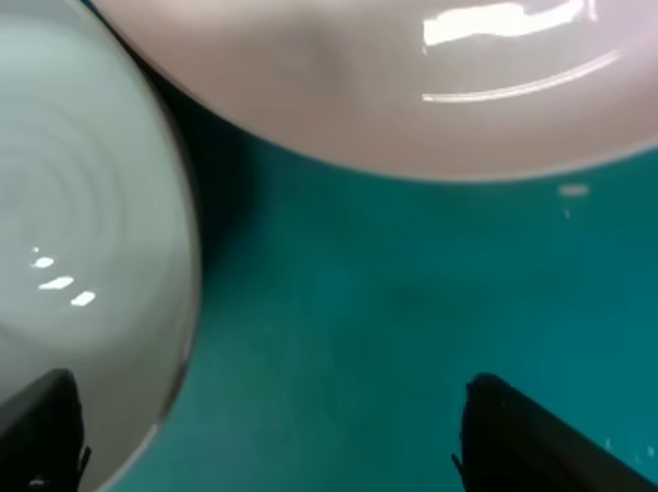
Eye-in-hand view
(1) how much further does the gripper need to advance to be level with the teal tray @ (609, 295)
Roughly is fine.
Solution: 5 centimetres.
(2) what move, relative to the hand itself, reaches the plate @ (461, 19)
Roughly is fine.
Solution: Right by 4 centimetres; up by 5 centimetres; forward by 6 centimetres.
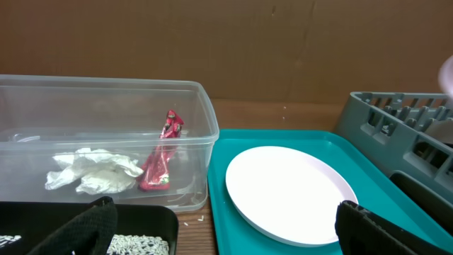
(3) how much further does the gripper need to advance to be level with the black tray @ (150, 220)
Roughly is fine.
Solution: 11 centimetres.
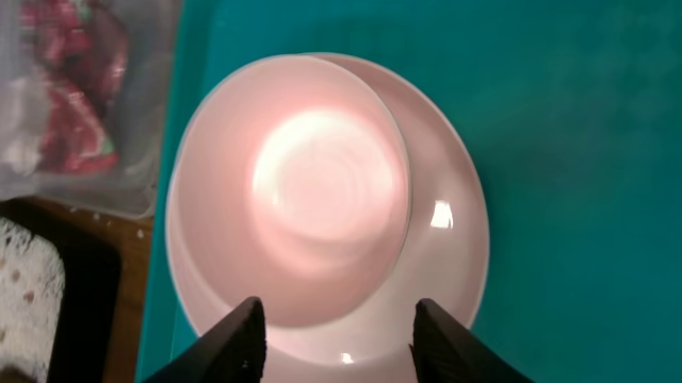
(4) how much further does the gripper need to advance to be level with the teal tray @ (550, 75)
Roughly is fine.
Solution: 10 centimetres.
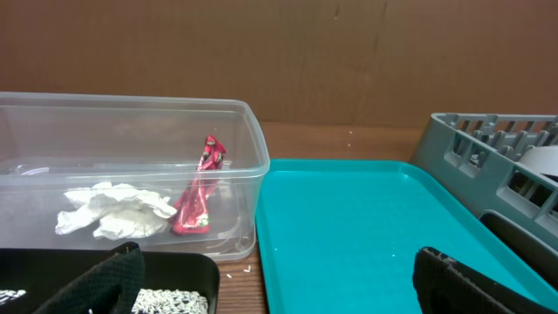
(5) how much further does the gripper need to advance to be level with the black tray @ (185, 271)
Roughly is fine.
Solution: 11 centimetres.
